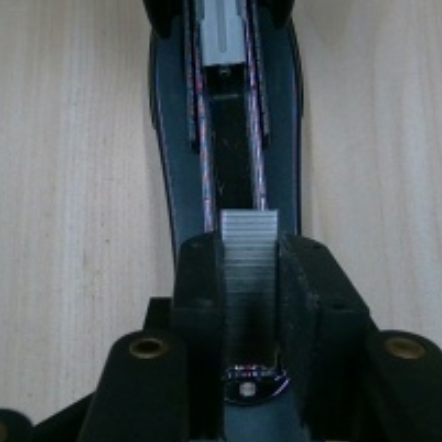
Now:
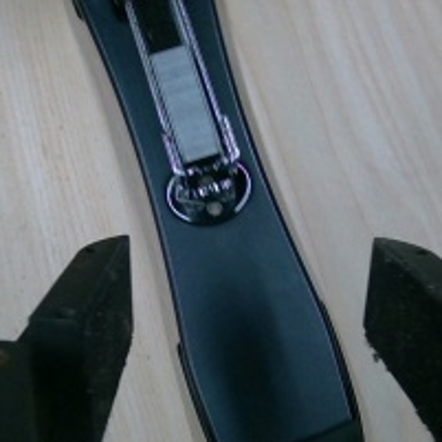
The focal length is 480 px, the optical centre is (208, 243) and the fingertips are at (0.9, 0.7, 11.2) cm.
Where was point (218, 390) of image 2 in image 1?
out of view
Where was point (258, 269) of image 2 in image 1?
out of view
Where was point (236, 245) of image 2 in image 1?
[263, 433]
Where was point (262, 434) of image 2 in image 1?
out of view
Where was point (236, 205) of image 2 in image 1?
[272, 391]
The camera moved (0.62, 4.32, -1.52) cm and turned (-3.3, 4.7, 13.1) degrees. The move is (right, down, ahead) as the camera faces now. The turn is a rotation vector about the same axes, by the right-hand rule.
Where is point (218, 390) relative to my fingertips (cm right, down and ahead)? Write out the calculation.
In image 1: out of view, so can't triangulate
Depth by eye ≈ 15.0 cm
Right of the camera = (x - centre x) · depth / focal length = (218 - 208) · 15.0 / 480 = 0.3 cm
Down from the camera = (y - centre y) · depth / focal length = (390 - 243) · 15.0 / 480 = 4.6 cm
From the fingertips = (right, down, depth) - fingertips = (0.3, 4.6, 15.0) - (0.9, 0.7, 11.2) = (-0.6, 3.9, 3.8) cm
Is that point where the fingertips would close? no
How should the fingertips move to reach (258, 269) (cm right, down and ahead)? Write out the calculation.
In image 1: out of view, so can't triangulate
Depth by eye ≈ 15.5 cm
Right of the camera = (x - centre x) · depth / focal length = (258 - 208) · 15.5 / 480 = 1.6 cm
Down from the camera = (y - centre y) · depth / focal length = (269 - 243) · 15.5 / 480 = 0.8 cm
From the fingertips = (right, down, depth) - fingertips = (1.6, 0.8, 15.5) - (0.9, 0.7, 11.2) = (0.7, 0.1, 4.3) cm
Is that point where the fingertips would close? no
